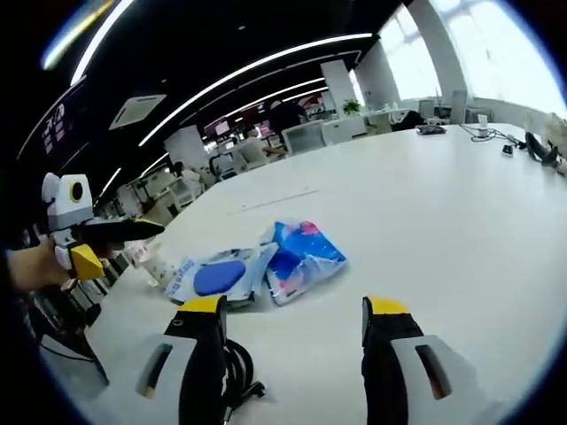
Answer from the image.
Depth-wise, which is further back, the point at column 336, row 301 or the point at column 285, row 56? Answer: the point at column 285, row 56
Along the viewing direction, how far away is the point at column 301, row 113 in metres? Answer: approx. 2.25m
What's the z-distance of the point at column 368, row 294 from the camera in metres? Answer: approx. 0.18m
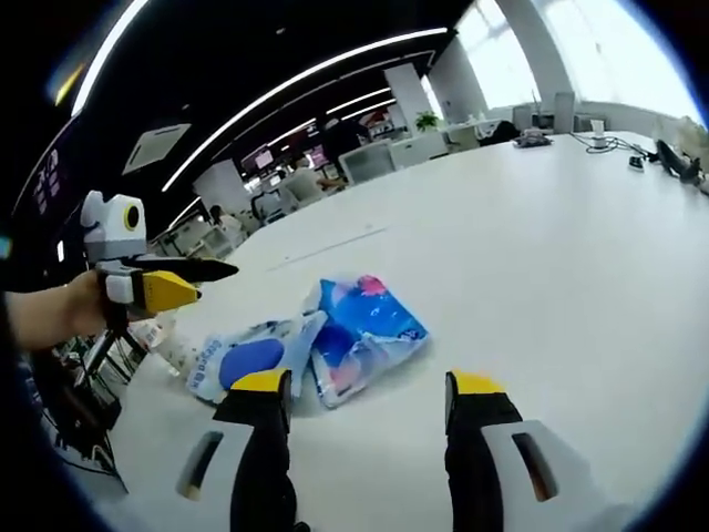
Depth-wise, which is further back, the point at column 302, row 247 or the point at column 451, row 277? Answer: the point at column 302, row 247
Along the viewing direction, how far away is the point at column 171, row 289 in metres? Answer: approx. 0.11m
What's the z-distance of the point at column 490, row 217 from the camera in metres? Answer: approx. 0.31m
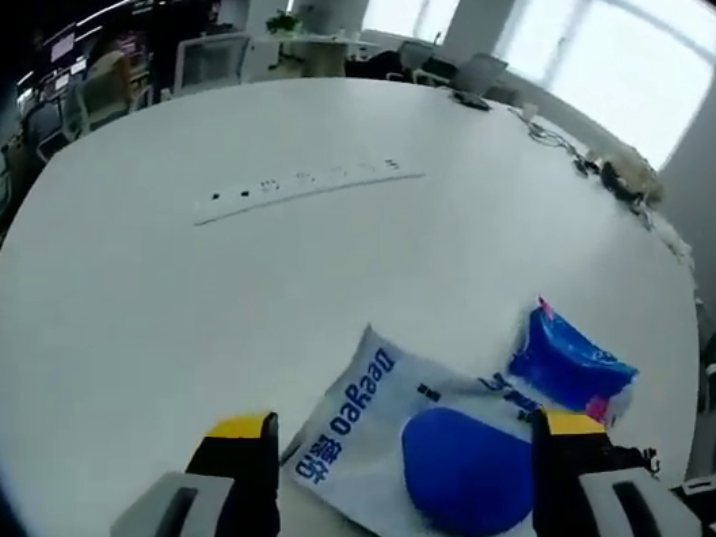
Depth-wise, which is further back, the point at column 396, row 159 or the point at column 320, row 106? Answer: the point at column 320, row 106
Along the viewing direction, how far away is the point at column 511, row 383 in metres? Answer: approx. 0.18m
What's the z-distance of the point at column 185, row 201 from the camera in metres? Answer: approx. 0.27m
